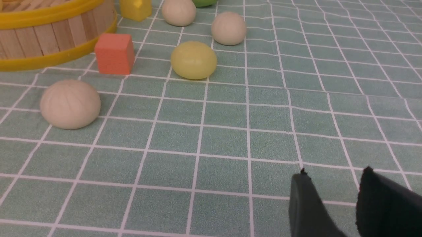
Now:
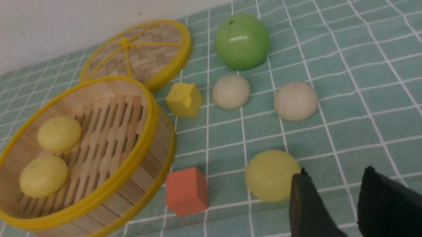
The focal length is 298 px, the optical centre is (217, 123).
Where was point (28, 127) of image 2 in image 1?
out of view
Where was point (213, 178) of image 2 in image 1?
[141, 59]
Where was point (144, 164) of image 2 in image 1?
[84, 18]
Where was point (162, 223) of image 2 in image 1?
[82, 73]
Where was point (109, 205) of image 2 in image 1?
[39, 35]
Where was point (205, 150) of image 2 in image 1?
[141, 43]
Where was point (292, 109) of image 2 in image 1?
[224, 29]
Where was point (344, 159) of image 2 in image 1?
[250, 71]
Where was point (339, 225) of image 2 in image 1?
[232, 102]
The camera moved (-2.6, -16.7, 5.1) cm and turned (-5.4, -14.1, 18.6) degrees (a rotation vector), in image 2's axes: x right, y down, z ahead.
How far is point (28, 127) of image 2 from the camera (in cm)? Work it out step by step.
Same point in image 1: out of view, so can't triangulate
Depth ≈ 43.4 cm
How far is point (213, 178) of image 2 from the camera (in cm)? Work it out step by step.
Same point in image 1: (141, 59)
Lens distortion: small
Without the rotation = (141, 59) rotated by (5.4, 14.1, -18.6) degrees = (193, 48)
Parallax in y = 48 - 178 = -130 px
Pixels from centre = 48 - 123 = -75 px
Depth = (focal length · move down - pixels from centre · move ahead) / parallax = (298 · (-16.7) - (-75) · 5.1) / (-130) = (-4976.6 - (-382.5)) / (-130) = -4594.1 / (-130) = 35.3 cm
